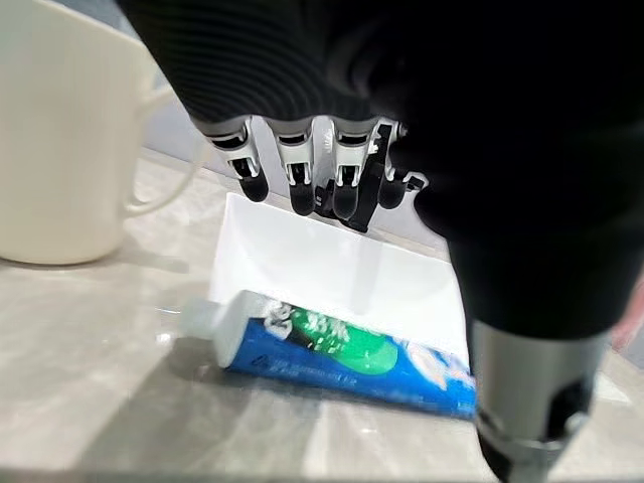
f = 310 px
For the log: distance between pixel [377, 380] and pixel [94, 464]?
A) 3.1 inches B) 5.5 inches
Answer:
B
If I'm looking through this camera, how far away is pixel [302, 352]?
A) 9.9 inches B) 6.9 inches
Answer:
B
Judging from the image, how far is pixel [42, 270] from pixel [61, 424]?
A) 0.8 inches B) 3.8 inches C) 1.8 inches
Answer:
B
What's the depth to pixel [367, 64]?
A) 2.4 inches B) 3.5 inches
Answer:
A
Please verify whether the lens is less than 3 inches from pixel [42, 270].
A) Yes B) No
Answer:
B
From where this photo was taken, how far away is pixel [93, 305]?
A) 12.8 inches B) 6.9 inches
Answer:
B
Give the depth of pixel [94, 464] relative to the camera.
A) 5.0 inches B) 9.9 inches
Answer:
A
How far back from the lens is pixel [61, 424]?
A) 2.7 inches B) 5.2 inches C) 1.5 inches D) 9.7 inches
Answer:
B
